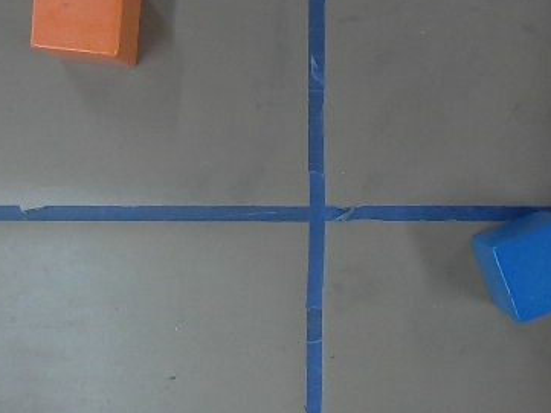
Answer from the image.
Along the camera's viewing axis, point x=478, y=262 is 0.45 metres out.
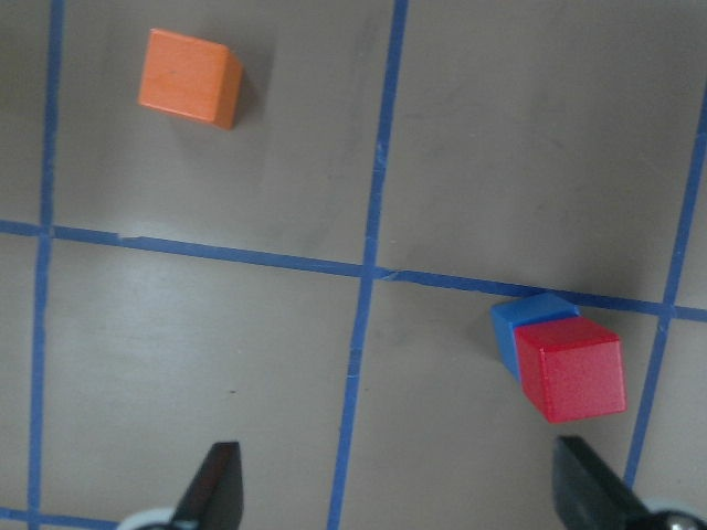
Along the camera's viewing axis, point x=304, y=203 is 0.39 metres out.
